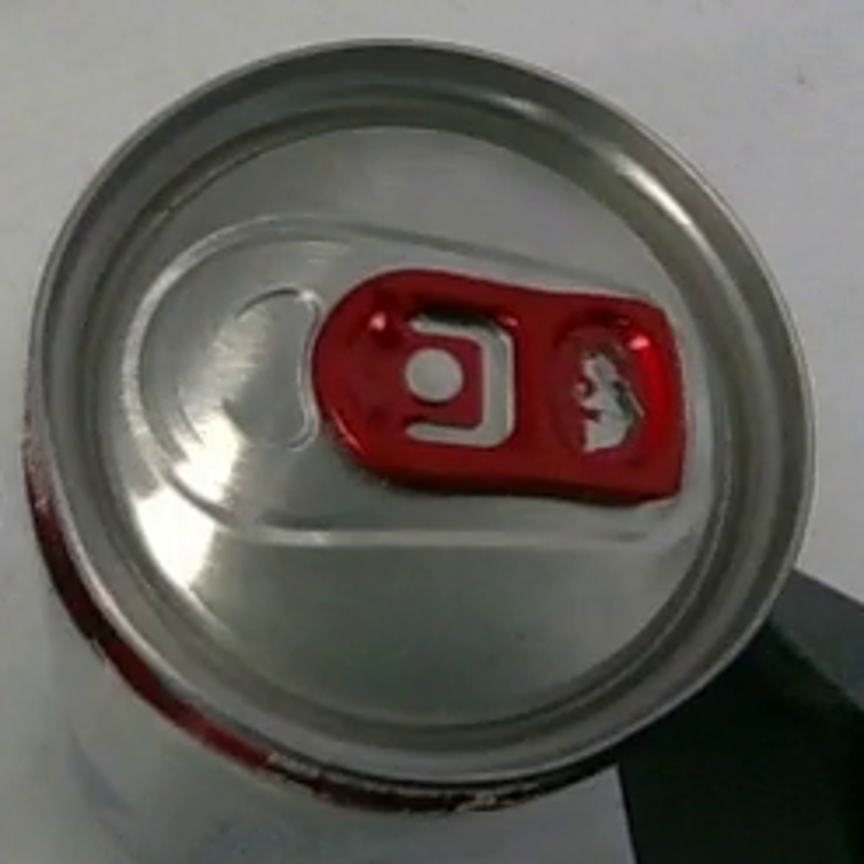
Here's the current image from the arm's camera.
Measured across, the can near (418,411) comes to 5.2 cm.
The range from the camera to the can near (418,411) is 8.7 cm.
